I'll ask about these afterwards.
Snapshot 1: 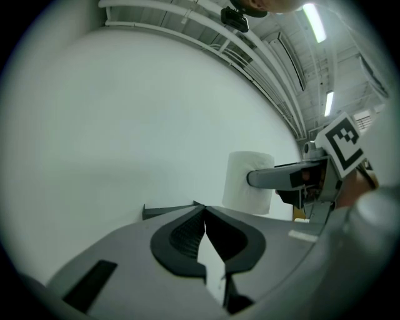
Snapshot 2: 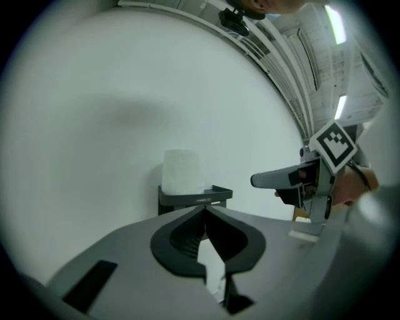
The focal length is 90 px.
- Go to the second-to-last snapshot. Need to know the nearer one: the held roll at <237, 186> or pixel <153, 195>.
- the held roll at <237, 186>
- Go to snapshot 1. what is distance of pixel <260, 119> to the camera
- 84.8 centimetres
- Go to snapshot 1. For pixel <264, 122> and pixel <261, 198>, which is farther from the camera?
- pixel <264, 122>
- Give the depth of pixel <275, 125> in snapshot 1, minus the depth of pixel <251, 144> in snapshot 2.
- 65.6 centimetres
